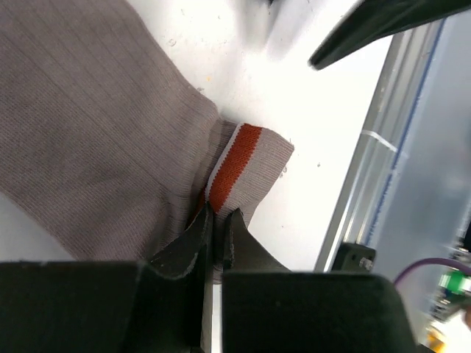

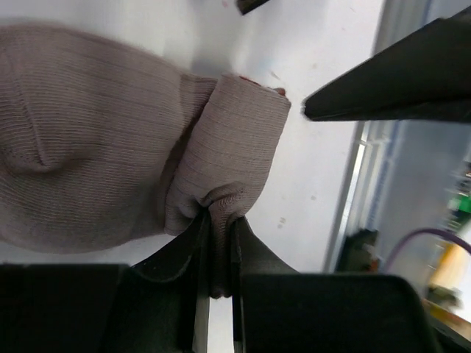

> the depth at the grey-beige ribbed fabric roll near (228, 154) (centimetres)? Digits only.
12.0
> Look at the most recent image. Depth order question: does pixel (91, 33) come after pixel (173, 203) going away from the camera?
no
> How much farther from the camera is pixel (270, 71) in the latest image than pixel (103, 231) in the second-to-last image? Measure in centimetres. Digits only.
4.7
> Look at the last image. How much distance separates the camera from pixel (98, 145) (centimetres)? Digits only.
10.5
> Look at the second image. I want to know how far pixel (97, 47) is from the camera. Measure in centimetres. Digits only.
10.0
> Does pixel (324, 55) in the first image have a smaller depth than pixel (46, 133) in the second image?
no
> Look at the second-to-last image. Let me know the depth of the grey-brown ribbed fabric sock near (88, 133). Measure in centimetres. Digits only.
11.1
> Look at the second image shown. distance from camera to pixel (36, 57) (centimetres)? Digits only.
8.8
